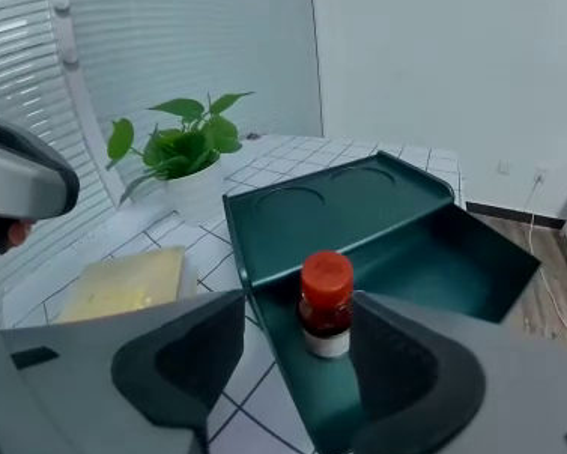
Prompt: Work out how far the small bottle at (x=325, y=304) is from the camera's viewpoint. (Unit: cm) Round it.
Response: Roughly 13 centimetres.

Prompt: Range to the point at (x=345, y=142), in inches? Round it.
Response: Roughly 23 inches.

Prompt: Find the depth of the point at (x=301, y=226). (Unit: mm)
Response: Roughly 232 millimetres.

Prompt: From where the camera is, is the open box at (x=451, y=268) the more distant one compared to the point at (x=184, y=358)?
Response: Yes.

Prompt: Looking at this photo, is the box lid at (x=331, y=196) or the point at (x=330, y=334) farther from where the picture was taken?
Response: The box lid at (x=331, y=196).

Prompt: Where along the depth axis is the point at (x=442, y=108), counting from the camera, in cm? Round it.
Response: Roughly 98 centimetres.

